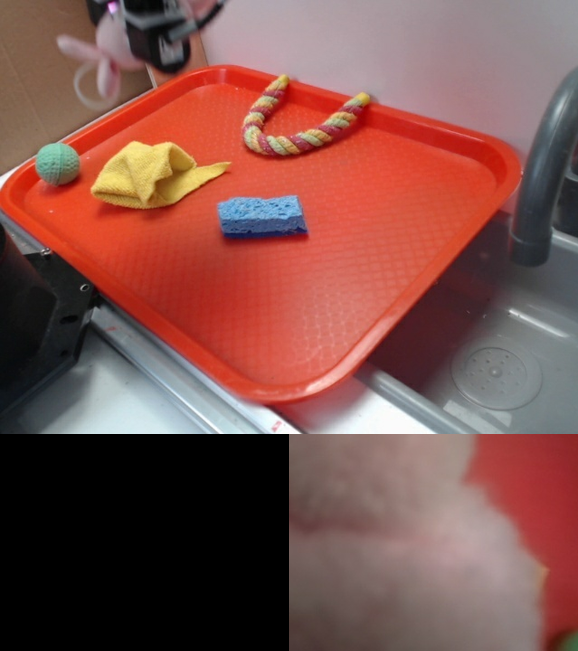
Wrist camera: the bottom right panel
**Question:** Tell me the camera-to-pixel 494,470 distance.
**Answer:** 23.9 cm

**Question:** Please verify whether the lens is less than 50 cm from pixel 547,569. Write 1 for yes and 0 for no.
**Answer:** 1

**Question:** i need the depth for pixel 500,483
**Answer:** 24.0 cm

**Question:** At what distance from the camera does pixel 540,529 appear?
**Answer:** 25.1 cm

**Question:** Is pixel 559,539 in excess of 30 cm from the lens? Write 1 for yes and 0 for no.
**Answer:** 0

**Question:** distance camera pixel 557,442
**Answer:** 25.5 cm

